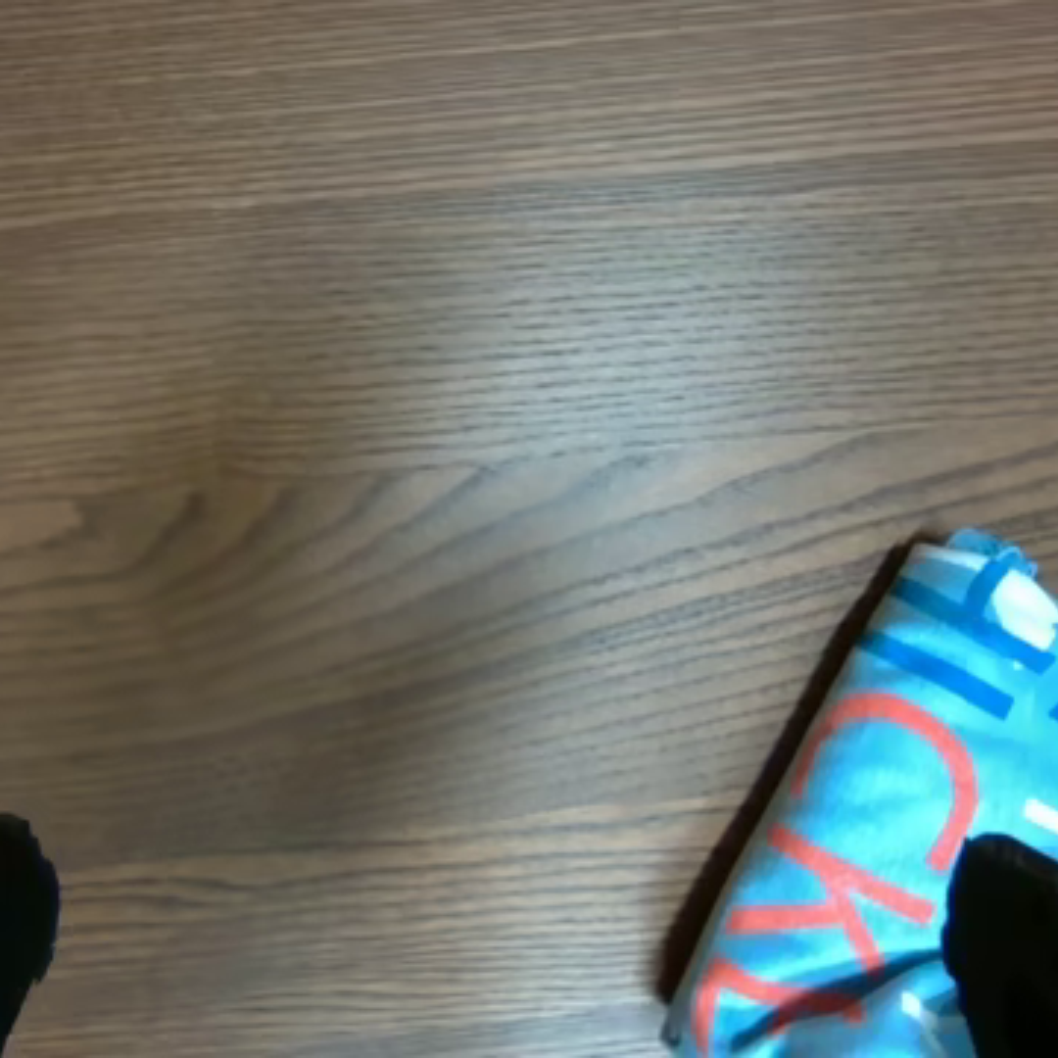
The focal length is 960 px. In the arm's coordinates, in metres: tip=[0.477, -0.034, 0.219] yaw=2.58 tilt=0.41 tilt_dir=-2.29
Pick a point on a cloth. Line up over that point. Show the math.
Cloth: at (1030, 730)
Spot straight below the gripper: (449, 600)
Error right in the image ≈ 0.178 m
Error up in the image ≈ -0.036 m
Image right, in the arm's axes = (cos(yaw), sin(yaw)) = (cos(2.58), sin(2.58)) = (-0.846, 0.533)
Image up, in the arm's axes = (-sin(yaw), cos(yaw)) = (-0.533, -0.846)
Move = error right × image right + error up × image up = 0.178 × (-0.846, 0.533) + (-0.036) × (-0.533, -0.846) = (-0.131, 0.125) m
Target = tip + move = (0.477, -0.034) + (-0.131, 0.125) = (0.346, 0.091) m
Length of the move = √((-0.131)² + 0.125²) = 0.181 m
Lined up already (within 0.02 m)? 0.181 ≥ 0.02, so no
